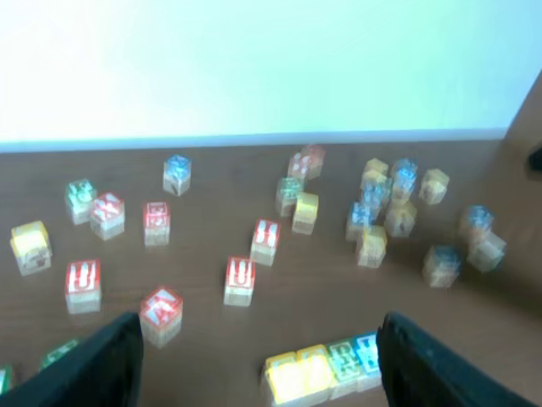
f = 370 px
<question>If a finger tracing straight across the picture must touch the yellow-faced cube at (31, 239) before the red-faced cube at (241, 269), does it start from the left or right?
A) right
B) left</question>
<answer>B</answer>
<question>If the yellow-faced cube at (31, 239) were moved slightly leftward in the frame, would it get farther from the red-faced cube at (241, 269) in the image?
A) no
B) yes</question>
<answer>B</answer>
